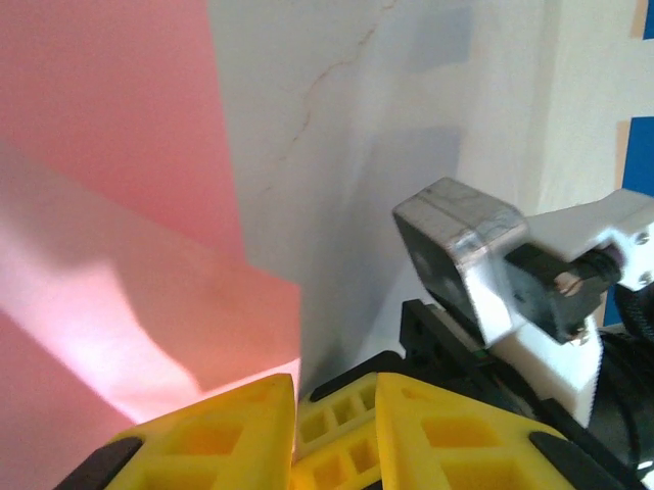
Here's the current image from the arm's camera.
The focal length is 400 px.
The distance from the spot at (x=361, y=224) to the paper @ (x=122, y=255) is eleven centimetres.
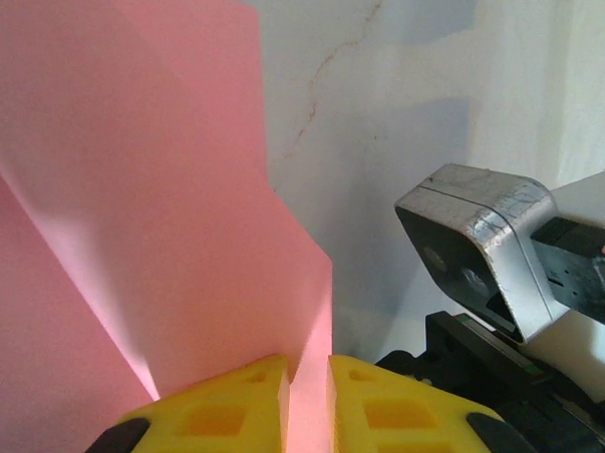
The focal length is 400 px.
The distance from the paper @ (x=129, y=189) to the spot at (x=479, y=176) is nine centimetres.
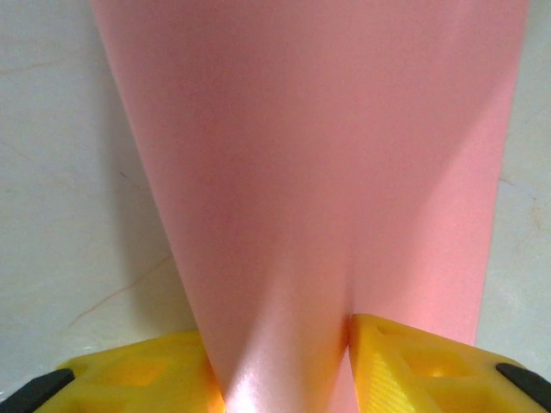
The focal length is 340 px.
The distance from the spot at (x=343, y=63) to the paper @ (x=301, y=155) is two centimetres.
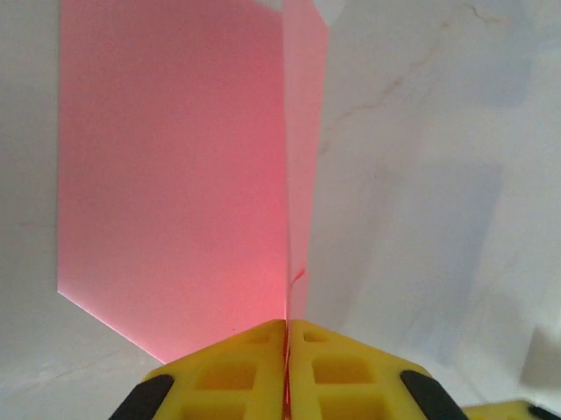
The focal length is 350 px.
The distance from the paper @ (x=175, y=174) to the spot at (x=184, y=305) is five centimetres.
